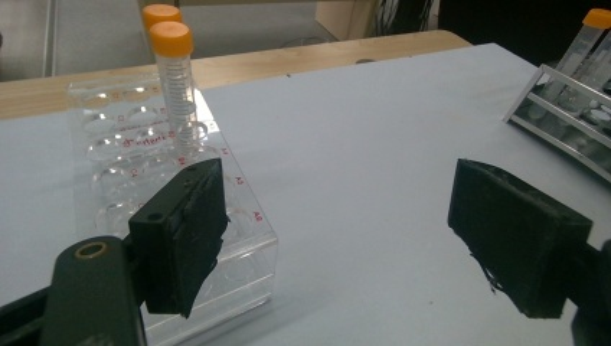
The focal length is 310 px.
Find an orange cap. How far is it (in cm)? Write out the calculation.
Pixel: (170, 32)
Edge pixels: (150, 39), (192, 39)
Apparent size = 192 - 150 = 42 px
True size ≈ 2.1 cm
Depth = focal length * true size / apparent size = 310 * 2.1 / 42 = 15.5 cm
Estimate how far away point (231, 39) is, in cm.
188.8
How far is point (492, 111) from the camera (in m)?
0.383
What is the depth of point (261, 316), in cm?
18.7
